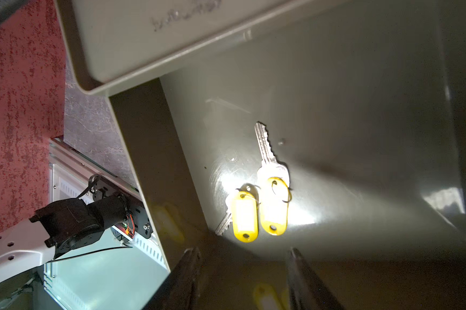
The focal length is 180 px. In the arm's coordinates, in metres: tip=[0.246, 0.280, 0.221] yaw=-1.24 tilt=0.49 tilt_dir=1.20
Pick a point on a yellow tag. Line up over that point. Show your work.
Yellow tag: pixel (243, 207)
Spot straight below the gripper: (269, 211)
Error right in the image ≈ -0.022 m
Error up in the image ≈ 0.000 m
Image right, in the arm's axes = (cos(yaw), sin(yaw)) = (cos(-1.24), sin(-1.24)) = (0.325, -0.946)
Image up, in the arm's axes = (-sin(yaw), cos(yaw)) = (0.946, 0.325)
Move = error right * image right + error up * image up = -0.022 * (0.325, -0.946) + 0.000 * (0.946, 0.325) = (-0.007, 0.021) m
Goal = tip + move = (0.246, 0.280) + (-0.007, 0.021) = (0.239, 0.301) m
Distance to move = sqrt((-0.007)^2 + 0.021^2) = 0.022 m
Lined up already (within 0.02 m)? 0.022 >= 0.02, so no
